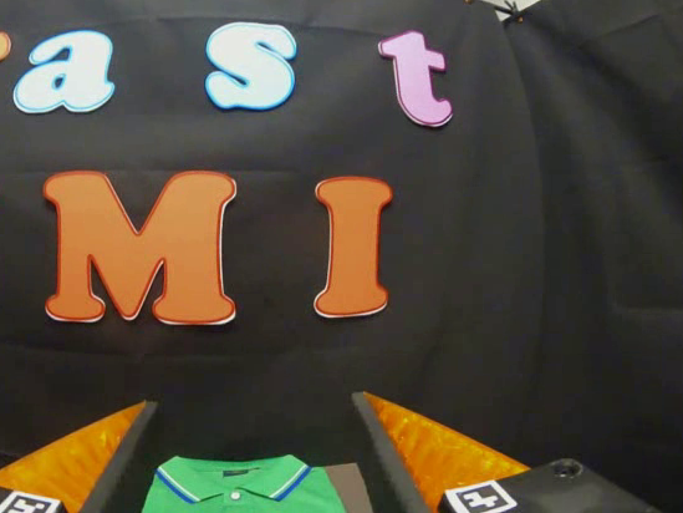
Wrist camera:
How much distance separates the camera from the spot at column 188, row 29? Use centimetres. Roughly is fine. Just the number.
89

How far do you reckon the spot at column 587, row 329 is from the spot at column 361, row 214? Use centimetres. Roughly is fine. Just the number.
80

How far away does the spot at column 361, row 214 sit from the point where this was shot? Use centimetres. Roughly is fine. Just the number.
100

